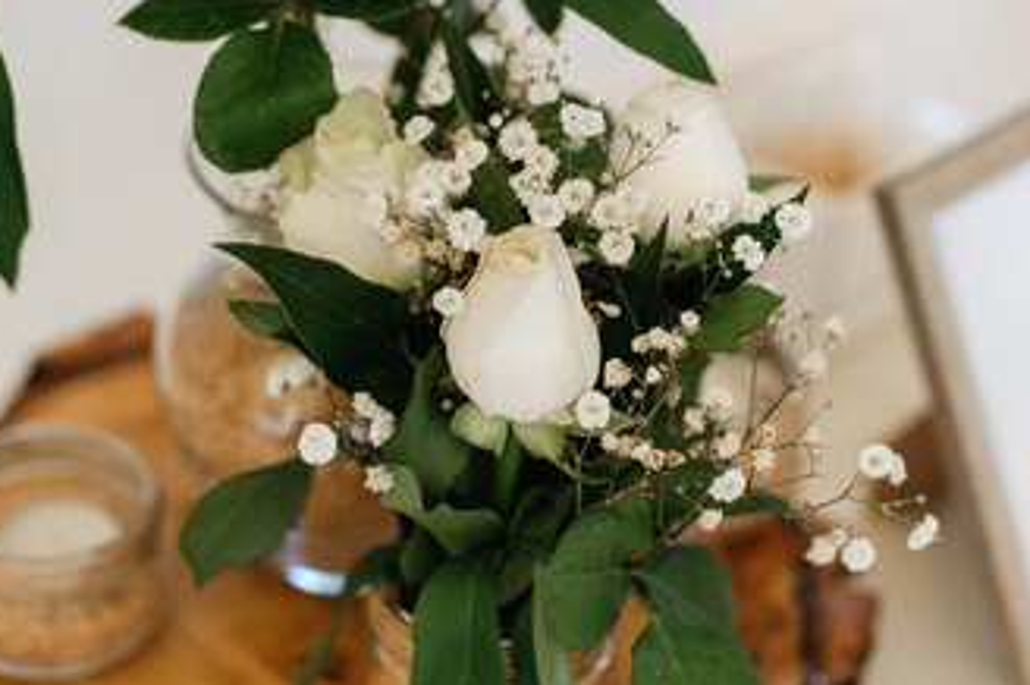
Question: Please tell me the depth of the floral bouquet at 547,419 as seen from the camera. Reply in plain English.
Answer: I'd estimate 85.1 cm.

Question: Roughly how long would you say the clear glass vase at 255,394 is? Reply in plain English.
Answer: 13.1 cm end to end.

Question: The floral bouquet at 547,419 to the glass votive holder at 48,551, how far? Reply in plain English.
Answer: About 23.3 cm.

